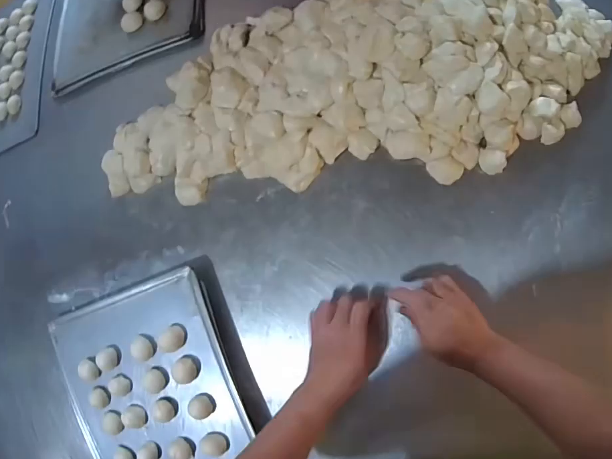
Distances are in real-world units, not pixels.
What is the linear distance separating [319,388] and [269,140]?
33.0cm

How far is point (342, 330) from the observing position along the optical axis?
0.506 meters

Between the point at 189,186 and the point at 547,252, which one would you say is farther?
the point at 189,186

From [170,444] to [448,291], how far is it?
482 mm

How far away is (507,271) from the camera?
523 millimetres

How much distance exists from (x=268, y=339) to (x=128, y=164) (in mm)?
341

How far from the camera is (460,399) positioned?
0.503 meters

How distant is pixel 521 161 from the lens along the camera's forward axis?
1.704ft

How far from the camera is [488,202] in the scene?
534mm

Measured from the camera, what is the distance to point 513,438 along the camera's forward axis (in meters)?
0.485

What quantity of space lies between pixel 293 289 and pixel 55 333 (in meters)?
0.442

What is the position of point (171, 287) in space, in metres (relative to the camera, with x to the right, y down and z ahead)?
(-0.199, 0.082, 0.577)

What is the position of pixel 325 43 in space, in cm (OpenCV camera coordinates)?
(2.2, -25.6, 52.6)

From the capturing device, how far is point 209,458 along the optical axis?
0.545 meters

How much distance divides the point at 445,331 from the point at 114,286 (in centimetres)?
51.2

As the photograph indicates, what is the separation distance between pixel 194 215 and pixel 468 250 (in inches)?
15.81

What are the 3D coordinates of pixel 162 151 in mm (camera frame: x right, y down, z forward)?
(-217, -116, 584)

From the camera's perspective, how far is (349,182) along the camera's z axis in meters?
0.566

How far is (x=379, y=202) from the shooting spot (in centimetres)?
55.7
